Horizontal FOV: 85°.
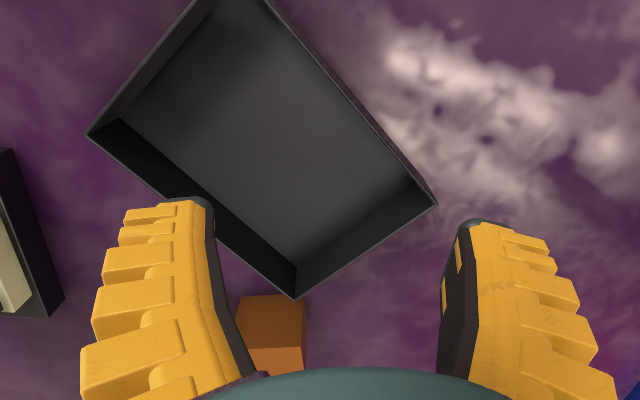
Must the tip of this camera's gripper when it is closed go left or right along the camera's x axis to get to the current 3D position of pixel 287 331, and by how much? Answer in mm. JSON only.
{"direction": "left", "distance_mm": 37}

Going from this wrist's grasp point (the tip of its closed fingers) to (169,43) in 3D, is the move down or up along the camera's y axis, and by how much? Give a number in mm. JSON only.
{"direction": "up", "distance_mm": 124}

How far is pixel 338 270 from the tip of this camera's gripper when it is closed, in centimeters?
20.0

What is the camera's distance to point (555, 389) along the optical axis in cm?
6.3

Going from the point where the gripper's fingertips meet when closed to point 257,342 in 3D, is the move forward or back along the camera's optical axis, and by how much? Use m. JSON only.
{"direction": "forward", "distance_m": 0.221}

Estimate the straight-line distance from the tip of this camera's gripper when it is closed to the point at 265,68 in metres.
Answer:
0.205

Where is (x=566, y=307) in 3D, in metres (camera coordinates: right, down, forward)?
(0.059, 0.026, 0.084)

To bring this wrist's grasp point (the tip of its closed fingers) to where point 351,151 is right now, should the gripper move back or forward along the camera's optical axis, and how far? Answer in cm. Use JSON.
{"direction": "forward", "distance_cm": 19.1}

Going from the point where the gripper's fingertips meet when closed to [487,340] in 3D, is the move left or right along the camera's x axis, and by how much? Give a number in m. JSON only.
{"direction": "right", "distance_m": 0.029}

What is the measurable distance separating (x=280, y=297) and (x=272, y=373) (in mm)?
75

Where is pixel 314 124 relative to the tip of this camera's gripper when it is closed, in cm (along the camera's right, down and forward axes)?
(-1.0, -8.3, 17.9)

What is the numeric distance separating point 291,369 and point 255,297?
85 millimetres

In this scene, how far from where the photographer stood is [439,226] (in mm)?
349

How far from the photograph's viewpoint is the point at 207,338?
0.216ft

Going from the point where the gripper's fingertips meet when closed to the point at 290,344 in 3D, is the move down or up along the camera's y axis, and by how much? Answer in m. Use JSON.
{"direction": "down", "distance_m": 0.117}

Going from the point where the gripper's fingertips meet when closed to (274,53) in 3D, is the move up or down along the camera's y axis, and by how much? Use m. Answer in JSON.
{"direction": "up", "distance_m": 0.131}

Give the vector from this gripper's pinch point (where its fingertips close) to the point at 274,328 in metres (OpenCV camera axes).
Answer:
(-0.050, 0.109, 0.234)

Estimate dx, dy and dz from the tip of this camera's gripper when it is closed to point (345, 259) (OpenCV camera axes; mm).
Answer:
(18, 34, 199)

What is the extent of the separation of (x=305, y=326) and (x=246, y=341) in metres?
0.074

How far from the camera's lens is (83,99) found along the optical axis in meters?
0.288
